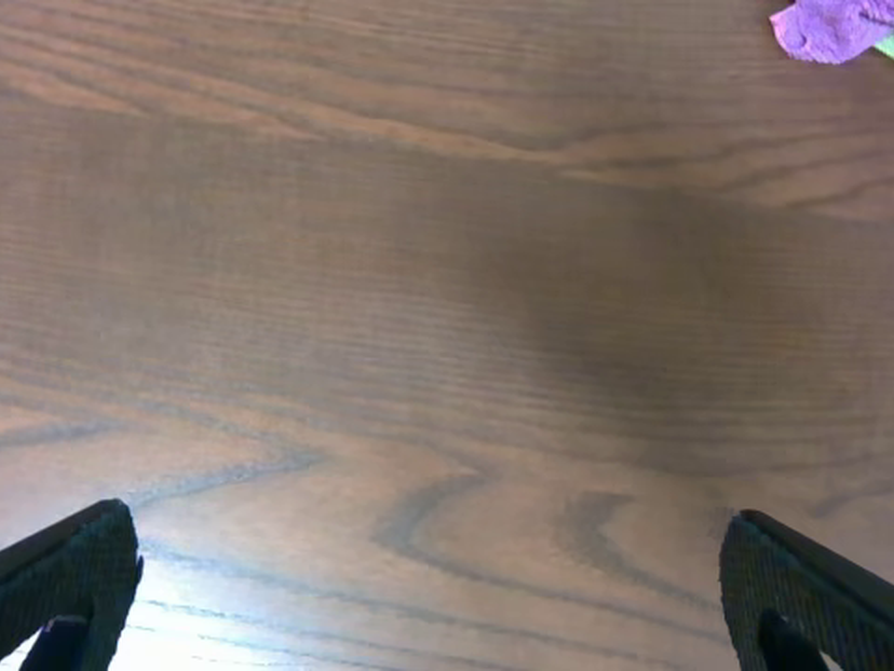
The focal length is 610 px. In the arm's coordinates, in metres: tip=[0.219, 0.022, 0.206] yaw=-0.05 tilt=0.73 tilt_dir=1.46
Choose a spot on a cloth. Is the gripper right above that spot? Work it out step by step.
Cloth: at (827, 28)
Where the gripper would land: (398, 528)
Offset right in the picture: about 0.265 m
Offset up in the picture: about 0.304 m
Picture right, in the arm's axes = (cos(yaw), sin(yaw)) = (cos(-0.05), sin(-0.05)) = (0.999, -0.050)
Picture up, in the arm's axes = (-sin(yaw), cos(yaw)) = (0.050, 0.999)
Move = offset right * picture right + offset up * picture up = 0.265 * (0.999, -0.050) + 0.304 * (0.050, 0.999) = (0.280, 0.290) m
Target = tip + move = (0.219, 0.022) + (0.280, 0.290) = (0.499, 0.312) m
Distance to move = sqrt(0.280^2 + 0.290^2) = 0.403 m
Lined up (within 0.02 m)? 0.403 >= 0.02, so no
